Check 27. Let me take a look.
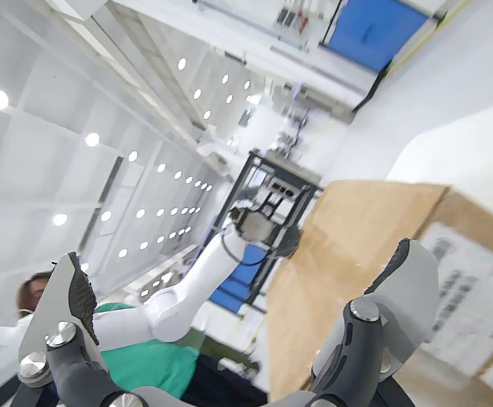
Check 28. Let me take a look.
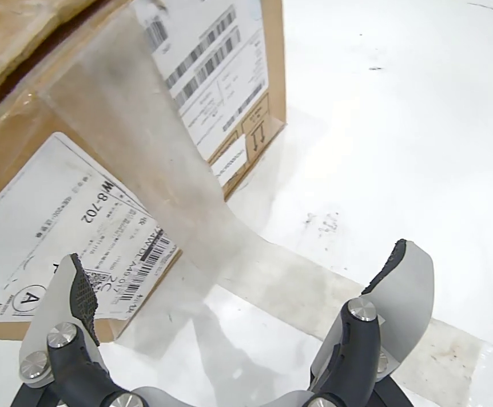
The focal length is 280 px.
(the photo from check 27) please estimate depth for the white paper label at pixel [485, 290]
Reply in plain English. The camera depth at the white paper label at pixel [485, 290] is 18.5 centimeters.
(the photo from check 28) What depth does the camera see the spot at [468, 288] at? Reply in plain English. Measured from the camera, the spot at [468, 288] is 17.4 centimeters away.
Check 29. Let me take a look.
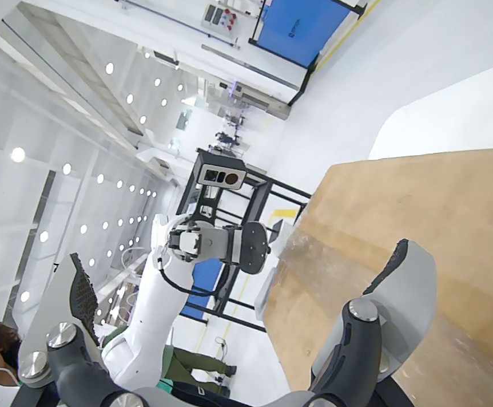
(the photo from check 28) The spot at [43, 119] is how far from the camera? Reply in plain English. The distance from the camera to the spot at [43, 119] is 9.1 centimeters.
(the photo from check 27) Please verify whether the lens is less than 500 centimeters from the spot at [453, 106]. Yes.
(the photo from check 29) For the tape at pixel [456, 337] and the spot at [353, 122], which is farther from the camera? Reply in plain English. Given the tape at pixel [456, 337] and the spot at [353, 122], the farther one from the lens is the spot at [353, 122].
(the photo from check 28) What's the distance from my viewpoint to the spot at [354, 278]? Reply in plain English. The depth of the spot at [354, 278] is 18.8 centimeters.
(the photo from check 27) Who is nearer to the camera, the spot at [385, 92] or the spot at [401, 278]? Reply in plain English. Of the spot at [385, 92] and the spot at [401, 278], nearest the camera position is the spot at [401, 278].
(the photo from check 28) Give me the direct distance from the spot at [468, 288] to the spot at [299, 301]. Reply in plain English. Measured in 3D, the distance from the spot at [468, 288] to the spot at [299, 301] is 11.3 centimeters.
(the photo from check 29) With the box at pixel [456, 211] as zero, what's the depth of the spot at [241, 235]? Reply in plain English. The depth gap between the box at pixel [456, 211] and the farther spot at [241, 235] is 18.3 centimeters.
